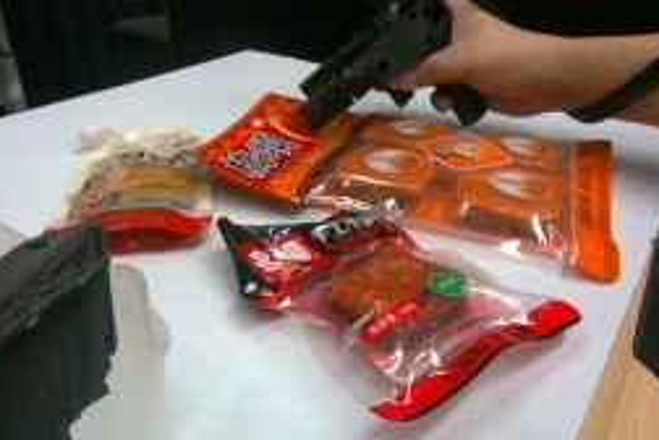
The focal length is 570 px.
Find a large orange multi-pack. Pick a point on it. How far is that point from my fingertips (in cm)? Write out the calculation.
Where the fingertips would meet: at (370, 269), depth ≈ 11.4 cm
Large orange multi-pack: at (500, 187), depth ≈ 34.4 cm
Ahead = object depth - fingertip depth = 34.4 - 11.4 = 23.0 cm
Right of the fingertips ≈ 9.9 cm
Down from the fingertips ≈ -3.4 cm
Total distance = √(ahead² + right² + down²) = √(23.0² + 9.9² + (-3.4)²) = 25.3 cm
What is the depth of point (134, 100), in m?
0.542
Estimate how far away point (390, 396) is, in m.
0.209
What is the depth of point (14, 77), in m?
1.678
